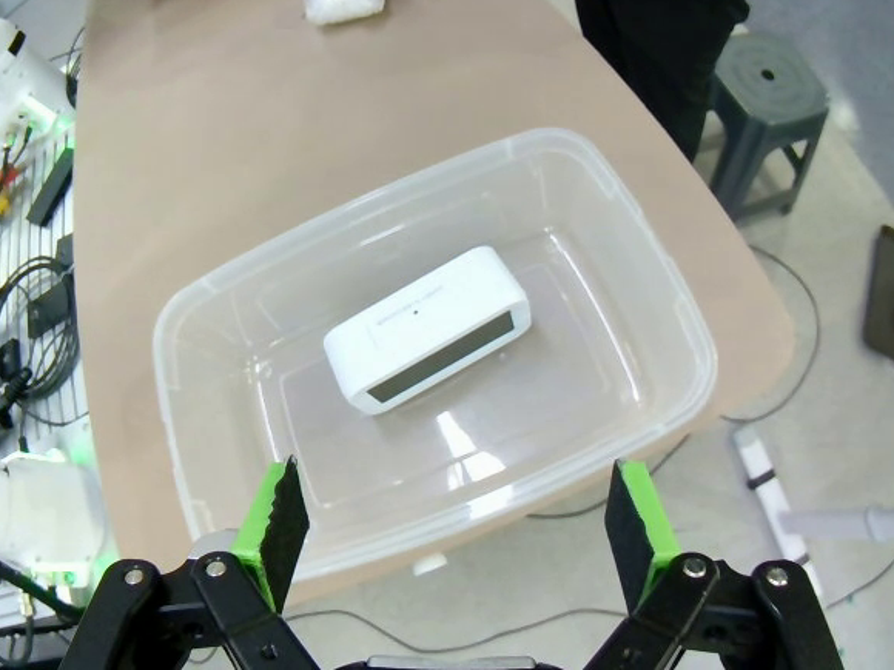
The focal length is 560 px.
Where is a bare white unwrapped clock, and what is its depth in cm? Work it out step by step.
Position in the image: (426, 328)
Edges: (338, 383), (517, 280)
Span in pixels = √((517 - 338)² + (383 - 280)²) = 207 px
Real span ≈ 13.3 cm
Depth = focal length · real span / span in pixels = 560 · 13.3 / 207 = 36.0 cm
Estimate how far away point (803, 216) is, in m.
1.282
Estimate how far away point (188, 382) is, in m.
0.371
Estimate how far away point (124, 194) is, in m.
0.564
